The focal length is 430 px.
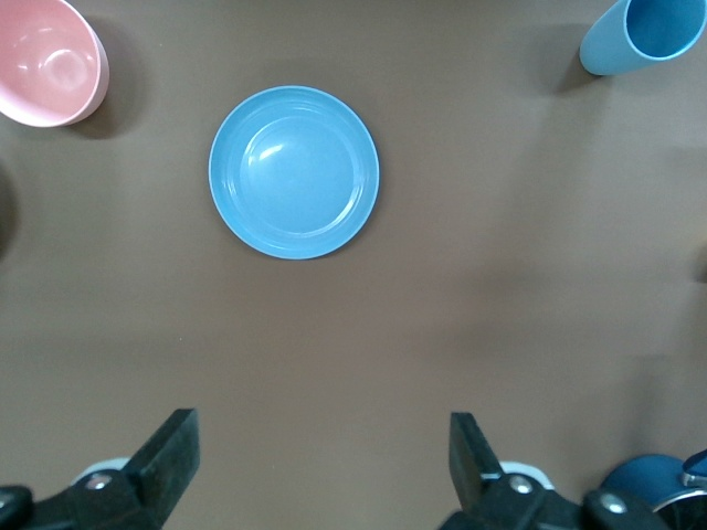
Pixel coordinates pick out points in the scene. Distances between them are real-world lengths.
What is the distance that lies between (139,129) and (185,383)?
32.7 centimetres

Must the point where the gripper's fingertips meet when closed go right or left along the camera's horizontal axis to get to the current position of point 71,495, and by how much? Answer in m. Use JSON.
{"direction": "left", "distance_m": 0.057}

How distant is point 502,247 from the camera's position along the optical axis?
1.767ft

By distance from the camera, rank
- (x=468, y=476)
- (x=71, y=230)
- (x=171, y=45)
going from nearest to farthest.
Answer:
(x=468, y=476), (x=171, y=45), (x=71, y=230)

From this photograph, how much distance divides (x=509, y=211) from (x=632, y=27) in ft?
0.778

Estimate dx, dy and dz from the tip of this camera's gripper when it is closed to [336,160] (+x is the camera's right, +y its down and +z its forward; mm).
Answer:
(-13, -187, 349)

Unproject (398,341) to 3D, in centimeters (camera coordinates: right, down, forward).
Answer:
(5.5, 9.8, 55.9)

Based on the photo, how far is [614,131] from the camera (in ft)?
1.689

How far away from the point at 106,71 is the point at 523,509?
1.819 ft

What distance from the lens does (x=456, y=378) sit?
0.569 metres

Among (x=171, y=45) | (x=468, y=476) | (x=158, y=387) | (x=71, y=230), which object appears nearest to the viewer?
(x=468, y=476)

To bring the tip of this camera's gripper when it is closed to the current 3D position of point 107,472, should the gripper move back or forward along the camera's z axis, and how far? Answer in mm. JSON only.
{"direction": "back", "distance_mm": 53}

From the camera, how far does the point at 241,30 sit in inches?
19.37

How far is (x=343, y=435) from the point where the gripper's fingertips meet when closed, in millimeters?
451

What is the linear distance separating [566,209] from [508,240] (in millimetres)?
80

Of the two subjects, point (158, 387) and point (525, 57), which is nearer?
point (525, 57)

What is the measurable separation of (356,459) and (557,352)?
0.308m

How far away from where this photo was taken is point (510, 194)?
527 millimetres

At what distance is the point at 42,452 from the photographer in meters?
0.583

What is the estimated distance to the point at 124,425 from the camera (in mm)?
577

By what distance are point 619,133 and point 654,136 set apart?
4.4 centimetres

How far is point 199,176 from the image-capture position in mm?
520

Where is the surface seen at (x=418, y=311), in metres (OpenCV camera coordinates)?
(0.080, 0.058, 0.552)

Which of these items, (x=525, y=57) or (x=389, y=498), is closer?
(x=525, y=57)

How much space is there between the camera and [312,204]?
52.1cm

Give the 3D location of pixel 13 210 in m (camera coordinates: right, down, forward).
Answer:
(-0.424, -0.070, 0.525)

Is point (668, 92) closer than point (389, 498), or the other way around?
point (668, 92)
